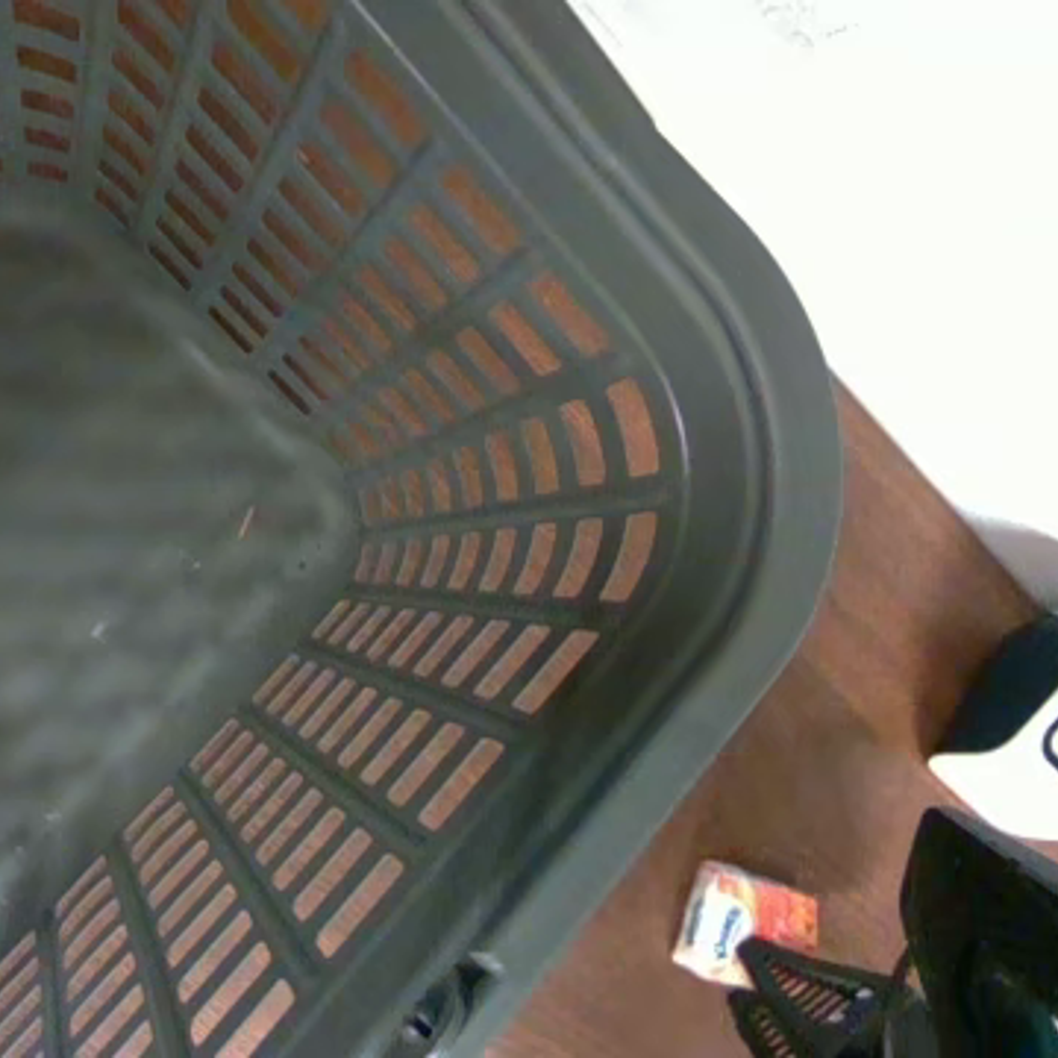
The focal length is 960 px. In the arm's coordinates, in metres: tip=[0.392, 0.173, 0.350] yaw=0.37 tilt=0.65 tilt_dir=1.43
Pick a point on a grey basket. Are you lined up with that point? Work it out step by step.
Grey basket: at (271, 592)
Going straight down, the gripper lands at: (163, 680)
Gap right in the image ≈ 0.046 m
Gap up in the image ≈ 0.038 m
Image right, in the arm's axes = (cos(yaw), sin(yaw)) = (cos(0.37), sin(0.37)) = (0.932, 0.362)
Image up, in the arm's axes = (-sin(yaw), cos(yaw)) = (-0.362, 0.932)
Move = gap right × image right + gap up × image up = 0.046 × (0.932, 0.362) + 0.038 × (-0.362, 0.932) = (0.029, 0.052) m
Target = tip + move = (0.392, 0.173) + (0.029, 0.052) = (0.421, 0.225) m
Distance to move = √(0.029² + 0.052²) = 0.060 m
Lined up (within 0.02 m)? 0.060 ≥ 0.02, so no
